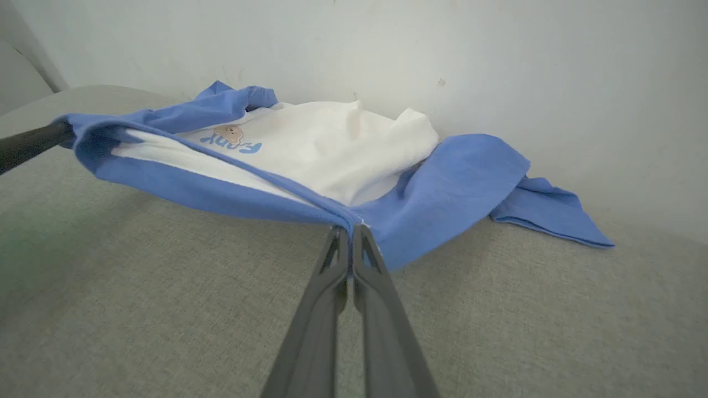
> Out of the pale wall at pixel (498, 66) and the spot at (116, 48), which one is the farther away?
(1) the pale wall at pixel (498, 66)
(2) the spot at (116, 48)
(2)
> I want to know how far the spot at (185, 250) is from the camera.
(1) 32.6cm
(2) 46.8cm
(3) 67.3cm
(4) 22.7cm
(4)
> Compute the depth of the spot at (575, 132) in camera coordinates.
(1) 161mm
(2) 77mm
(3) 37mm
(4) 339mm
(4)
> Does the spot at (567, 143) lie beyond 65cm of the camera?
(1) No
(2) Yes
(1)
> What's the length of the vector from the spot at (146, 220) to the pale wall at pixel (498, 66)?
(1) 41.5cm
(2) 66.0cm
(1)
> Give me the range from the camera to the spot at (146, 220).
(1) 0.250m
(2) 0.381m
(1)
